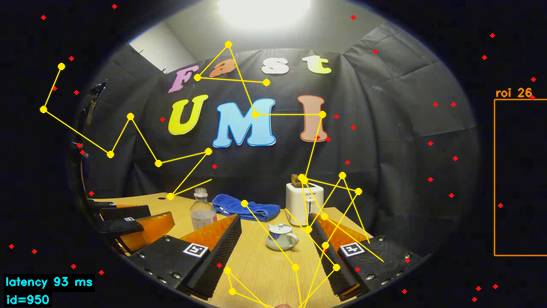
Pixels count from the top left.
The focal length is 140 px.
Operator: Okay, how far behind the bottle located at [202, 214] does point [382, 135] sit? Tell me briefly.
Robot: I'd say 31.9 centimetres.
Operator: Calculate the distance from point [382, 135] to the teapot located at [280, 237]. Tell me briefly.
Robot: Looks like 72.2 centimetres.
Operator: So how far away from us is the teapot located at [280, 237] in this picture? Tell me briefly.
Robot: I'd estimate 28.4 centimetres.
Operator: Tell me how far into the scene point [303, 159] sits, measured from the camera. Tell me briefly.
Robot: About 69.3 centimetres.
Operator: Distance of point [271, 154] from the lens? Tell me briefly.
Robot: Looks like 69.0 centimetres.
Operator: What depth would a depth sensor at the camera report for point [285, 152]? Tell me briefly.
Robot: I'd say 69.0 centimetres.
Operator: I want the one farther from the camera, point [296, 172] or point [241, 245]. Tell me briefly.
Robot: Point [296, 172].
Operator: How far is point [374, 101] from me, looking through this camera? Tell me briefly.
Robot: Somewhere near 58.4 centimetres.
